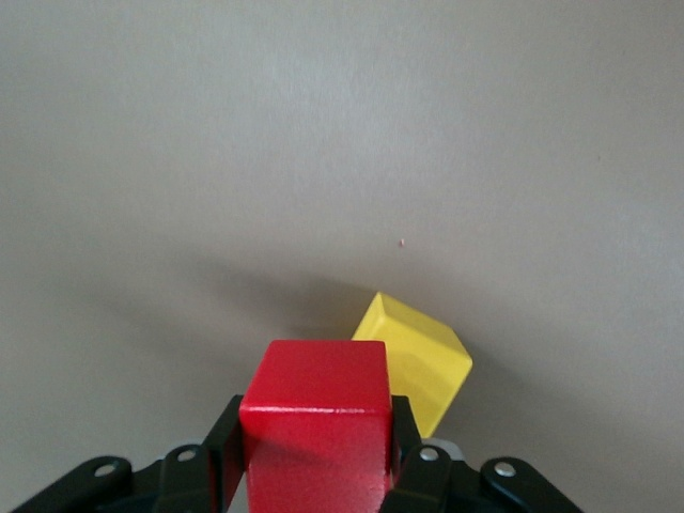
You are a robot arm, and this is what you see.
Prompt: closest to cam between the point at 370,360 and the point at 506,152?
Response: the point at 370,360

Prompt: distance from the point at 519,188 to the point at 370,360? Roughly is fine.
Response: 13 cm

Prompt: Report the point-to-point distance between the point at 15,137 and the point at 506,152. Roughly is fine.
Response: Around 27 cm, point to point.

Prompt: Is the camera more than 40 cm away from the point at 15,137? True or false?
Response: false

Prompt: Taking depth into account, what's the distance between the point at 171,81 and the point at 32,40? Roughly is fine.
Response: My estimate is 8 cm.

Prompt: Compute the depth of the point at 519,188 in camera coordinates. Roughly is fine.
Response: Roughly 23 cm.

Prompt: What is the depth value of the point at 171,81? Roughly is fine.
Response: The camera is 22 cm from the point at 171,81.

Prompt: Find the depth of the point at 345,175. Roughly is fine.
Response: Close to 23 cm.

